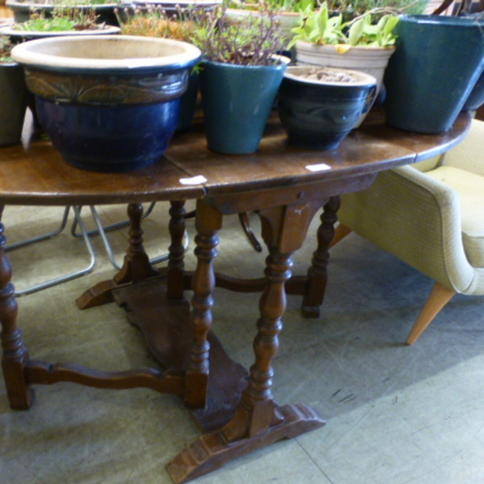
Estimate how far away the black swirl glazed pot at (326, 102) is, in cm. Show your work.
Edge pixels: (277, 94), (375, 93)
True size ≈ 18.9 cm
Size in pixels = √((375 − 277)² + (94 − 93)²) = 98 px
Focal length ≈ 470 px
Depth = focal length × true size ÷ size in pixels = 470 × 18.9 ÷ 98 = 90.6 cm
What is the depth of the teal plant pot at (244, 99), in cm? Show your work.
Edge pixels: (244, 64), (244, 154)
True size ≈ 16.4 cm
Size in pixels = 154 − 64 = 90 px
Depth = focal length × true size ÷ size in pixels = 470 × 16.4 ÷ 90 = 85.6 cm
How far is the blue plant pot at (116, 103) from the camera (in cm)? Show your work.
Edge pixels: (11, 58), (201, 58)
True size ≈ 30.2 cm
Size in pixels = 201 − 11 = 190 px
Depth = focal length × true size ÷ size in pixels = 470 × 30.2 ÷ 190 = 74.7 cm
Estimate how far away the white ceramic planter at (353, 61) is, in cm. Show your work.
Edge pixels: (293, 50), (394, 50)
True size ≈ 21.9 cm
Size in pixels = 394 − 293 = 101 px
Depth = focal length × true size ÷ size in pixels = 470 × 21.9 ÷ 101 = 101.9 cm
